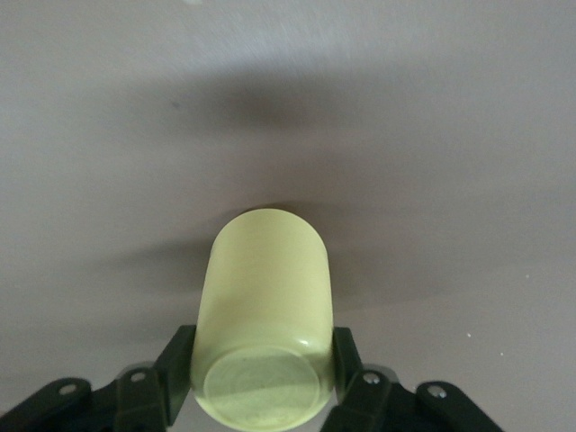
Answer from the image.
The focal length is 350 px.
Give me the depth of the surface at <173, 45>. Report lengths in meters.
0.171 meters
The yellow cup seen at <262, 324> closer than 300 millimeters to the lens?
Yes
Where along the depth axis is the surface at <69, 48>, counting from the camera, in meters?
0.170 meters
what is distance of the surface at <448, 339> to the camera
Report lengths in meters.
0.241 meters
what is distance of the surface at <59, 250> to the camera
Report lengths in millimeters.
210 millimeters
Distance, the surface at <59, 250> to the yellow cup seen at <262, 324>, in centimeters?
15.5 centimeters
